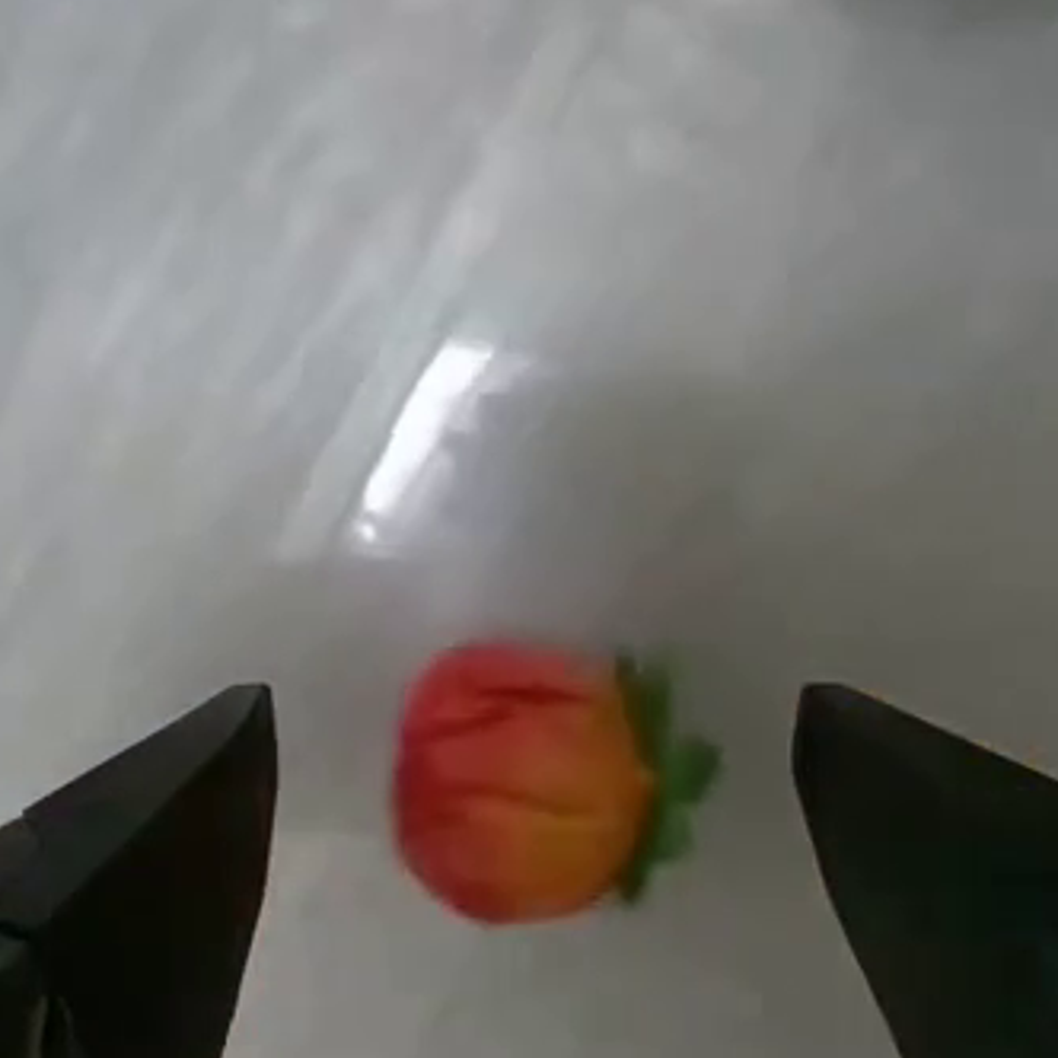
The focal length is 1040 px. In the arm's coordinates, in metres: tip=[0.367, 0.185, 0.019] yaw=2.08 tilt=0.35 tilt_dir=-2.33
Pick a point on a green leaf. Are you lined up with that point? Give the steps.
Green leaf: at (680, 769)
Spot straight below the gripper: (537, 722)
Error right in the picture ~ 0.018 m
Error up in the picture ~ -0.009 m
Picture right, in the arm's axes = (cos(yaw), sin(yaw)) = (cos(2.08), sin(2.08)) = (-0.487, 0.873)
Picture up, in the arm's axes = (-sin(yaw), cos(yaw)) = (-0.873, -0.487)
Move = error right * picture right + error up * picture up = 0.018 * (-0.487, 0.873) + (-0.009) * (-0.873, -0.487) = (-0.001, 0.020) m
New position = tip + move = (0.367, 0.185) + (-0.001, 0.020) = (0.366, 0.205) m
Length of the move = sqrt((-0.001)**2 + 0.020**2) = 0.02002 m
Lined up (within 0.02 m)? 0.02002 >= 0.02, so no
